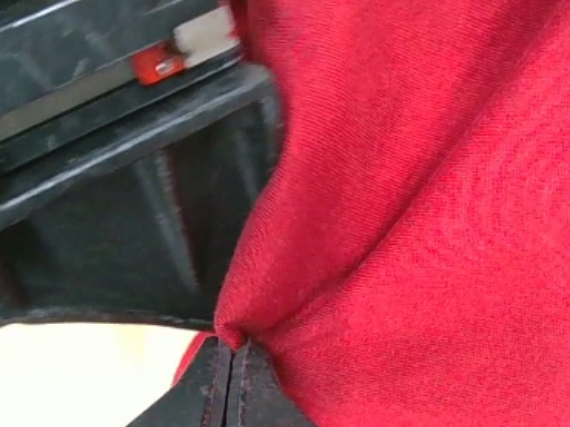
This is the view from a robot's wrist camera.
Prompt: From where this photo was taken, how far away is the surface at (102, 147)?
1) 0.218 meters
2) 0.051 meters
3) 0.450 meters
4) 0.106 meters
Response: 4

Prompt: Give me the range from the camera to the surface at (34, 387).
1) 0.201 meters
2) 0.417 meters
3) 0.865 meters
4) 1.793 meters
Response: 1

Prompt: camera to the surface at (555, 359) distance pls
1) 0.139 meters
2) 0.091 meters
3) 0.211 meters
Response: 1

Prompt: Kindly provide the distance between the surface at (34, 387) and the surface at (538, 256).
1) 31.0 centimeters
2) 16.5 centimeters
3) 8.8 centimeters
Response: 2

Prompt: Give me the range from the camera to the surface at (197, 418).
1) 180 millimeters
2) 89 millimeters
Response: 2

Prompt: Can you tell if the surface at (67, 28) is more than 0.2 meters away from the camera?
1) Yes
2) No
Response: 2

